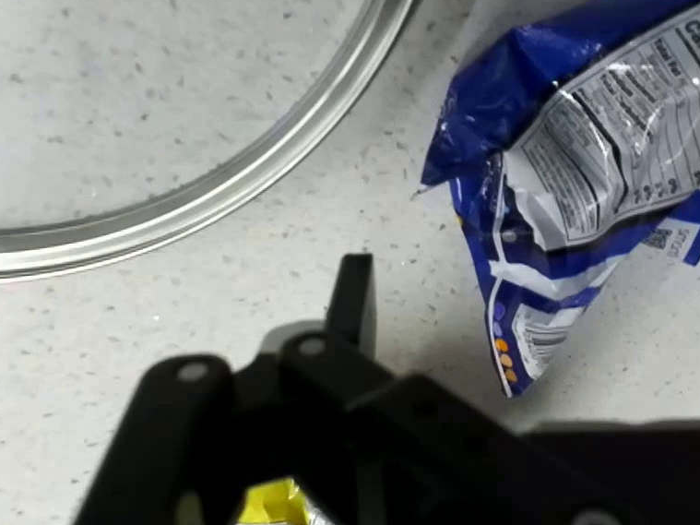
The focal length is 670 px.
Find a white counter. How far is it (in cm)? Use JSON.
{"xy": [65, 357], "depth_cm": 24.4}
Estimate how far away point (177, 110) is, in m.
0.21
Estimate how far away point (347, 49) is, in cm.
21.0
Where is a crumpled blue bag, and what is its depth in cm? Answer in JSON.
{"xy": [645, 125], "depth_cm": 19.5}
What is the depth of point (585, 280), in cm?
21.0
